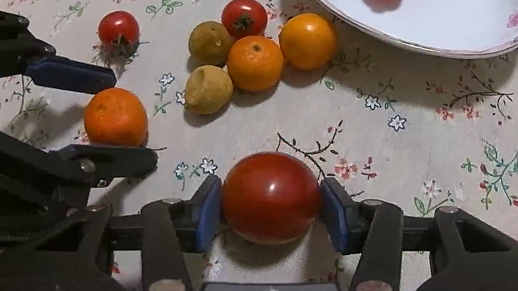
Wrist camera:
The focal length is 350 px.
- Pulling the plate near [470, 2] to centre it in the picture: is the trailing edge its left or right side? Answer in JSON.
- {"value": "right"}
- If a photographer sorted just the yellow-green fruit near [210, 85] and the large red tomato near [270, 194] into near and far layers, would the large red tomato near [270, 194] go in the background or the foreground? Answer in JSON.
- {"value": "the foreground"}
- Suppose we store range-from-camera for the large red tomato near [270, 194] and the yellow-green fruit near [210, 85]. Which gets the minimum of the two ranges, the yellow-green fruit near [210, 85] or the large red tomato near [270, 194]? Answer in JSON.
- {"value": "the large red tomato"}
